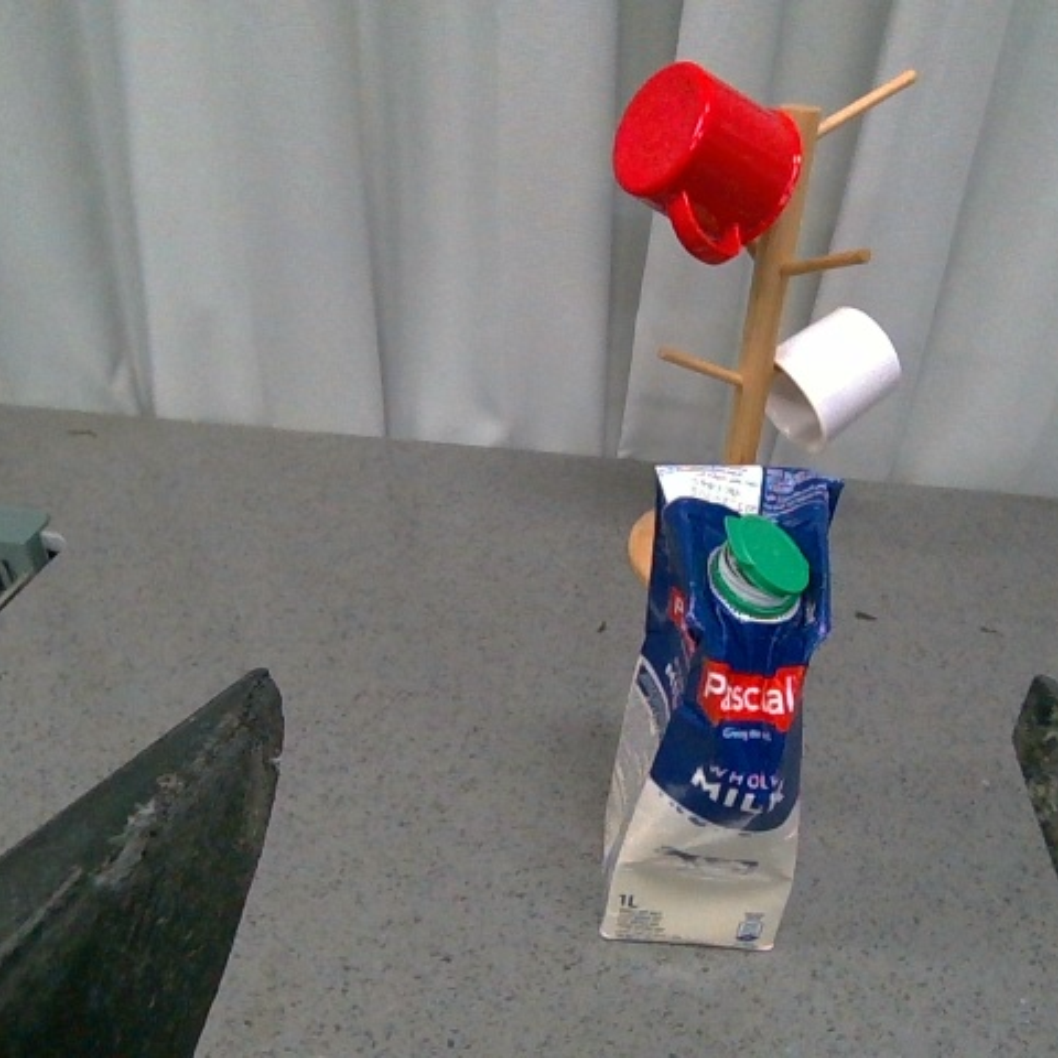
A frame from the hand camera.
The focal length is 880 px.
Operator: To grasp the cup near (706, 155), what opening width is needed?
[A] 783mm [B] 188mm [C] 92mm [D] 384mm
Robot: [C] 92mm
